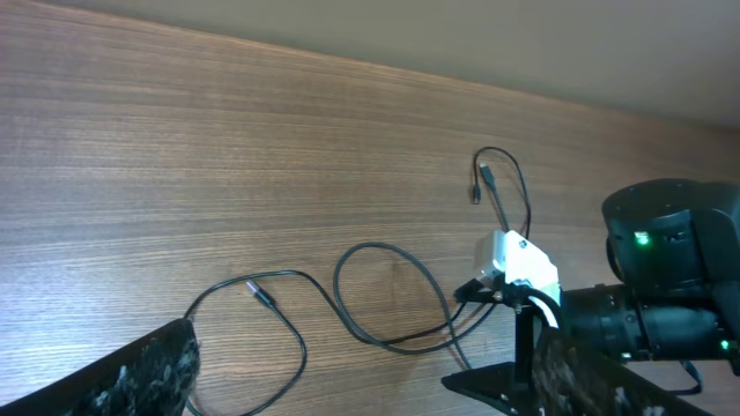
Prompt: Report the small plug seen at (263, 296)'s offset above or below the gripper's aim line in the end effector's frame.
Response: down by 151 millimetres

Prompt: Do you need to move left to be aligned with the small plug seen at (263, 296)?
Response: yes

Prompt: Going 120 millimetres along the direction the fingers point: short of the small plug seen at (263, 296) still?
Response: yes

